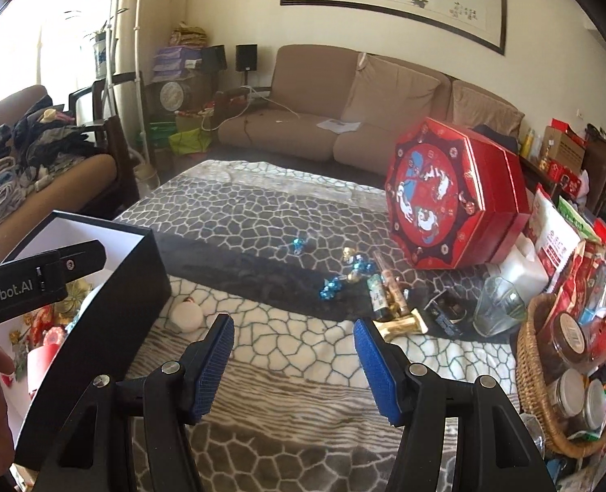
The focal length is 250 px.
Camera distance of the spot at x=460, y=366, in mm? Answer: Roughly 276 millimetres from the viewpoint.
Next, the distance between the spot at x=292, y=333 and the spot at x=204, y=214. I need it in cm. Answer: Somewhere around 33.0 centimetres.
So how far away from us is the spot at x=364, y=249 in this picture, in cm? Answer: I'd say 46.3 centimetres.
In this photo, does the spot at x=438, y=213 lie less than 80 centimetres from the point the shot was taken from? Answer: Yes
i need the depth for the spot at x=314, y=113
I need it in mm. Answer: 1438 millimetres or so.
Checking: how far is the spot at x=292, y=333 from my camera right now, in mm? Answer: I'd say 315 millimetres.
